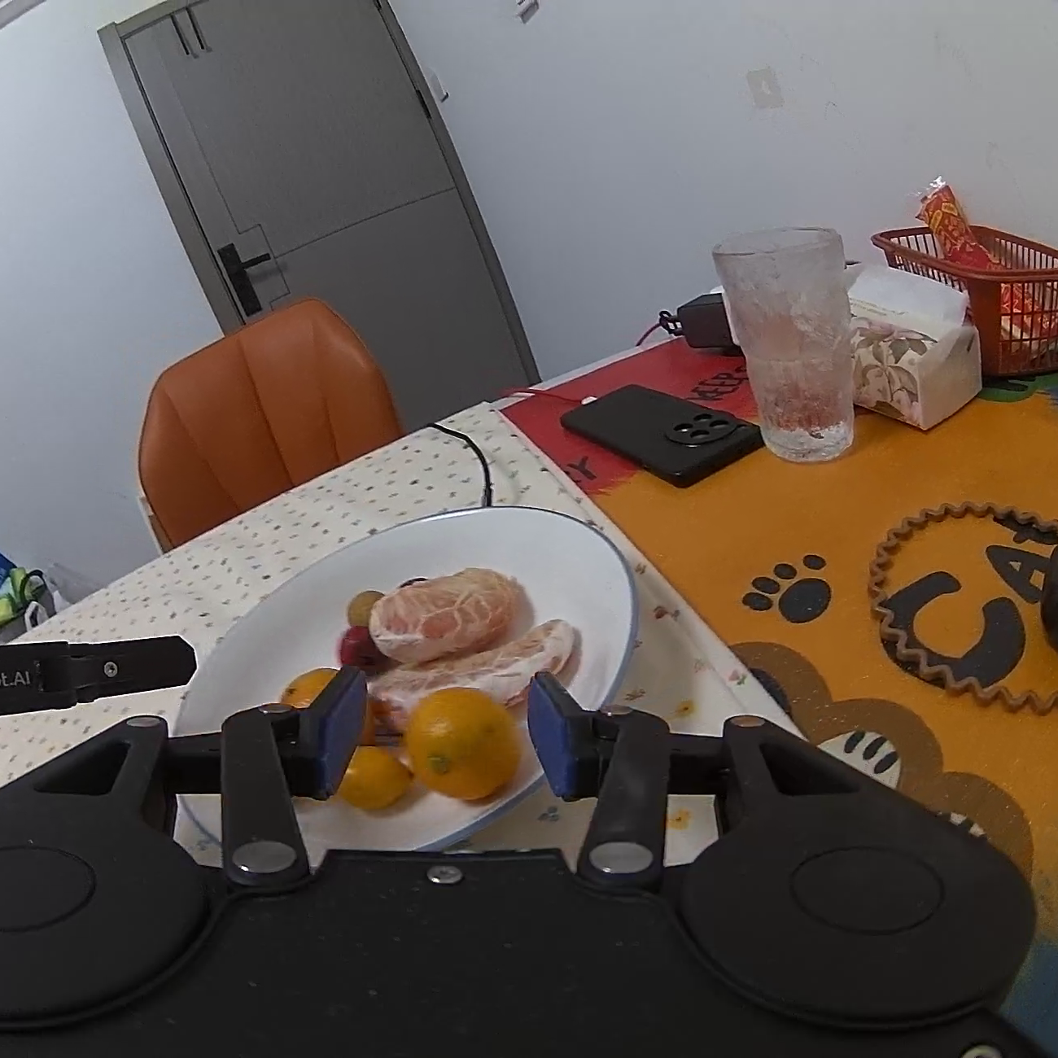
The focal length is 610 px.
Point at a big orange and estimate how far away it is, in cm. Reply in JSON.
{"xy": [462, 743], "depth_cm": 18.9}
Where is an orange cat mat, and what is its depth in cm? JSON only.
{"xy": [794, 522], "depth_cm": 27.4}
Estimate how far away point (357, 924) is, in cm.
4.8
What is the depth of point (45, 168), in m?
1.368
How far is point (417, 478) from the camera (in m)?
0.496
